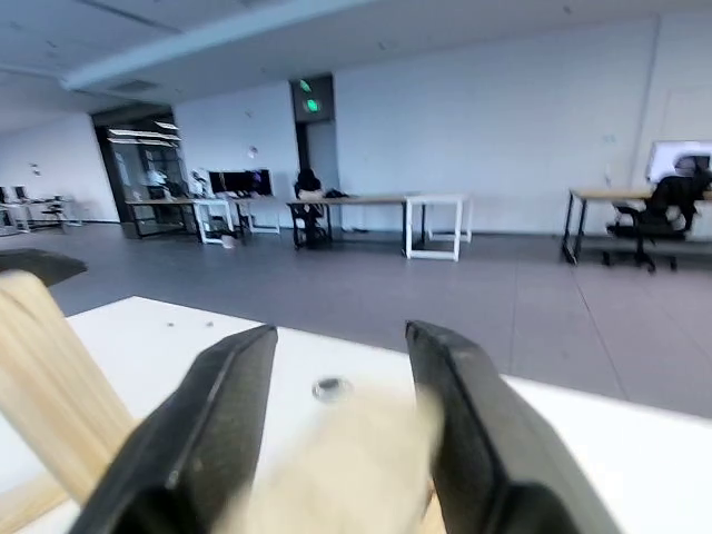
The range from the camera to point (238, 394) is 2.8 inches.
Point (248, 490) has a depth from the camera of 2.9 inches.
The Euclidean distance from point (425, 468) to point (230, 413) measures 1.6 inches.
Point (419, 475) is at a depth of 2.7 inches.
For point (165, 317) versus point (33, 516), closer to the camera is point (33, 516).
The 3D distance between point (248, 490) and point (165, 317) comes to 27.4 inches.
